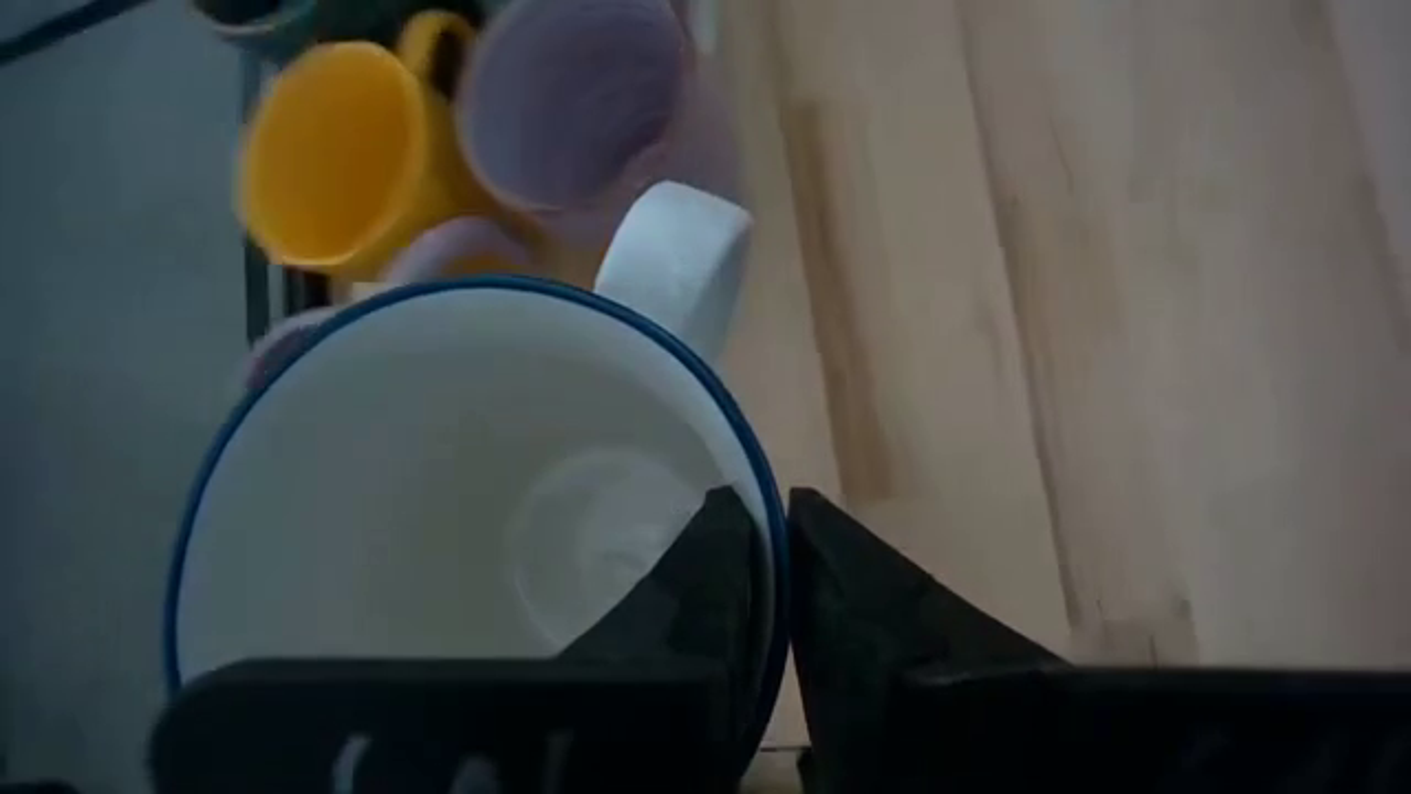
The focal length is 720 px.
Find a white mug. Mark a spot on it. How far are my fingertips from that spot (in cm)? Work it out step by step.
Where the fingertips would meet: pixel (777, 528), depth ≈ 11.0 cm
White mug: pixel (464, 466), depth ≈ 12.4 cm
Ahead = object depth − fingertip depth = 12.4 − 11.0 = 1.4 cm
Right of the fingertips ≈ -5.3 cm
Down from the fingertips ≈ -0.8 cm
Total distance = √(ahead² + right² + down²) = √(1.4² + (-5.3)² + (-0.8)²) = 5.5 cm
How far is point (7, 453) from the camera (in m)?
1.729
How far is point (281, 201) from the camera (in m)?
0.282
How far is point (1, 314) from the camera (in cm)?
178.2
